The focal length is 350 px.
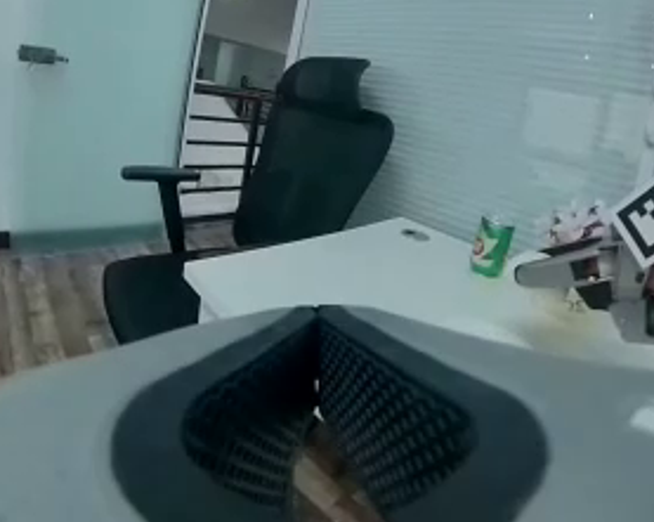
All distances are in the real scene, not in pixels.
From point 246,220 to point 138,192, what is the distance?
3.693ft

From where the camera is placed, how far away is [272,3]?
61.30 inches

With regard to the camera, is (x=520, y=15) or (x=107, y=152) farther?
(x=107, y=152)

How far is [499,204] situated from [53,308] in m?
1.728

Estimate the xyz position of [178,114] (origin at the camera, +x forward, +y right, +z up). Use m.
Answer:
(1.841, -0.876, 0.808)

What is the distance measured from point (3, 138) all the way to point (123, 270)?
3.638ft

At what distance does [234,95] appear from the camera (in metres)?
1.871

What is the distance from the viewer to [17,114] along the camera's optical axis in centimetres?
126.6

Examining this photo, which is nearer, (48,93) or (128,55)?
(48,93)

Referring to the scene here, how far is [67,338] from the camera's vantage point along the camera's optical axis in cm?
127.4

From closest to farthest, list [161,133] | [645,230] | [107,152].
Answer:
[645,230], [107,152], [161,133]

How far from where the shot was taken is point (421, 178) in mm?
962

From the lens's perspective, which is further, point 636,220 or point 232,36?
point 232,36

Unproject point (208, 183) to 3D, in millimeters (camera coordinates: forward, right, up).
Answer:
(2486, -864, 538)

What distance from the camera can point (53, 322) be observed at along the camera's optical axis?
1315mm

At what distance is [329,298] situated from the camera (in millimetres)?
524

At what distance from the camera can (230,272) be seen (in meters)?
0.527

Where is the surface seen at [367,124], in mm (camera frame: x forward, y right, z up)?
(882, 109, 354)

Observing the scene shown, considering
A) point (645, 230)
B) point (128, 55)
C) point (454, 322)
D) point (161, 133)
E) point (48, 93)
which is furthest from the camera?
point (161, 133)

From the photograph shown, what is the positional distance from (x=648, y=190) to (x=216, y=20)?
7.333ft

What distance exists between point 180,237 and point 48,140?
1038mm

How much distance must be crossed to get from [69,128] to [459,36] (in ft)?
5.955

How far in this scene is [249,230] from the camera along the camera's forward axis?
3.827 feet
